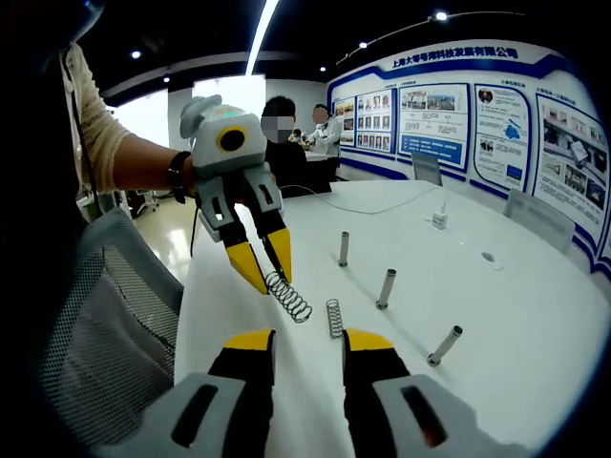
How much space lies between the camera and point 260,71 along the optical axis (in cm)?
330.8

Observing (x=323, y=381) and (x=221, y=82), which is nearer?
(x=323, y=381)

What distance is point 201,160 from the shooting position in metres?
0.157

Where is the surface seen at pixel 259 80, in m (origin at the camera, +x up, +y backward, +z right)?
(3.508, -3.434, -1.128)

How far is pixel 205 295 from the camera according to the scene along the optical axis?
0.257m

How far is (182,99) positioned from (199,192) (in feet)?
16.170

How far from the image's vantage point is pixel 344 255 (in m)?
0.316

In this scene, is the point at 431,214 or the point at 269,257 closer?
the point at 269,257

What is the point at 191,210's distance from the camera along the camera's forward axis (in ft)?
9.510

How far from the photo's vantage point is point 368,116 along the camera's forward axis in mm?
2978

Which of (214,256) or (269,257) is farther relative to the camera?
(214,256)

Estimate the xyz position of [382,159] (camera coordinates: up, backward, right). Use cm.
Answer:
(124.8, -297.1, 119.4)

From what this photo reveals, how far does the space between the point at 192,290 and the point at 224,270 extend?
67mm

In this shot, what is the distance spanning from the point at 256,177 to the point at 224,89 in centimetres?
477.1

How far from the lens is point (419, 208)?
59.3 centimetres

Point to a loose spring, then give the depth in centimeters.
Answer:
(334, 318), 22.7 centimeters

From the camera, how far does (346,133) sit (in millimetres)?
3770

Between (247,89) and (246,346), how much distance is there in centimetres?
492.3
